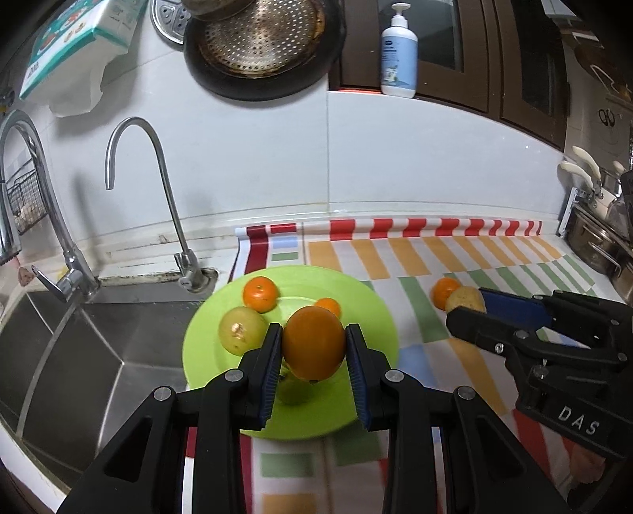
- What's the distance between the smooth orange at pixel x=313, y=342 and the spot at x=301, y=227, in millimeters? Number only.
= 303
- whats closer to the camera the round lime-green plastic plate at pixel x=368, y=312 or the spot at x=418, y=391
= spot at x=418, y=391
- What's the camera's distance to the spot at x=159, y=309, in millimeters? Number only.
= 316
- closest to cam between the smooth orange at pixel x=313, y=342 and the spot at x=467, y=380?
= smooth orange at pixel x=313, y=342
